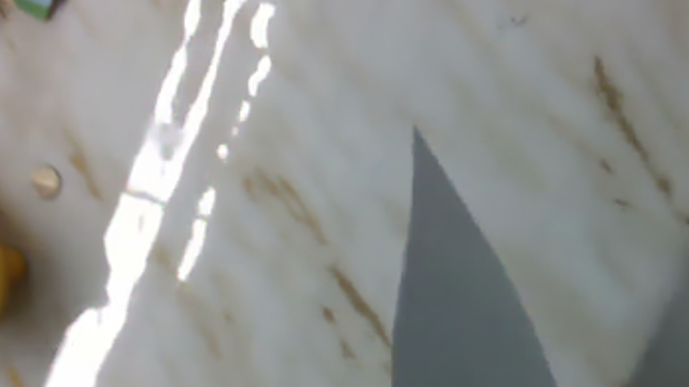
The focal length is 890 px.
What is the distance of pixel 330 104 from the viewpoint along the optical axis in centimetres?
60.2

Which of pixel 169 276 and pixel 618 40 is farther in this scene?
pixel 169 276

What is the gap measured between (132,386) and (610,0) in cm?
42.6

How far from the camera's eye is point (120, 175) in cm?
66.4

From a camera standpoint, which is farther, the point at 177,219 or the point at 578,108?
the point at 177,219

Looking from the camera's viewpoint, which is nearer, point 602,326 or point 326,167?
point 602,326

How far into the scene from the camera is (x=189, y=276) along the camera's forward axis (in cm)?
64.7

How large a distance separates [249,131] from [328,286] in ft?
0.390

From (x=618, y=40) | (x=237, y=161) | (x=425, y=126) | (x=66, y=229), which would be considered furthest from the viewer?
(x=66, y=229)

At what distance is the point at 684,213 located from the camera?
1.705ft

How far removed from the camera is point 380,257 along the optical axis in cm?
59.3

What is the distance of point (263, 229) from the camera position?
2.047 ft

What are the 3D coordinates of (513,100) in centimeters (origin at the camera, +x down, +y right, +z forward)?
(-5.9, 10.5, 55.6)

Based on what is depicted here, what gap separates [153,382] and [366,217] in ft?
0.667

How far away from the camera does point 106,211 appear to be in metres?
0.670

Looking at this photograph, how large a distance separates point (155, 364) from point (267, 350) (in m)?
0.089

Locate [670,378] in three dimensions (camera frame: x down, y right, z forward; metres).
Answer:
(0.112, 0.198, 0.525)

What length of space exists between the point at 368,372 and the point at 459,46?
0.223m

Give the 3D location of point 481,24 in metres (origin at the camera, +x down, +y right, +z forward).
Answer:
(-0.106, 0.086, 0.563)

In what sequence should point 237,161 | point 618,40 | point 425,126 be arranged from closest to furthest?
point 618,40 → point 425,126 → point 237,161

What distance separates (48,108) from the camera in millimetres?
684

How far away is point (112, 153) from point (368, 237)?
201mm

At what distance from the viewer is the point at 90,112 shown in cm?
67.2
